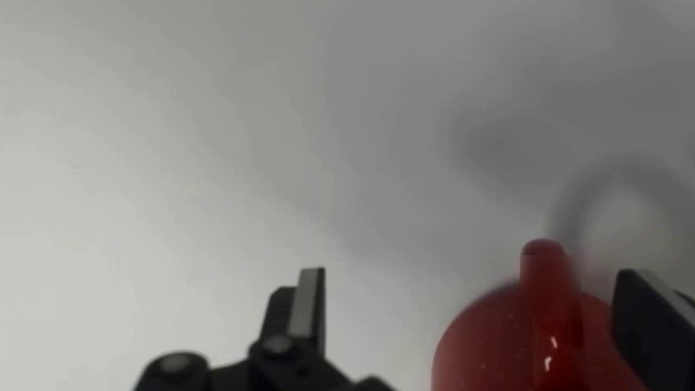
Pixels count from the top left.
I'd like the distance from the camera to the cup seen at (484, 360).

19.4 cm

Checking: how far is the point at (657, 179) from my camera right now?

21.0 cm

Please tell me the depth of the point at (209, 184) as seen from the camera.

23.5 cm

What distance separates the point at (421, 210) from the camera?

22.7 cm

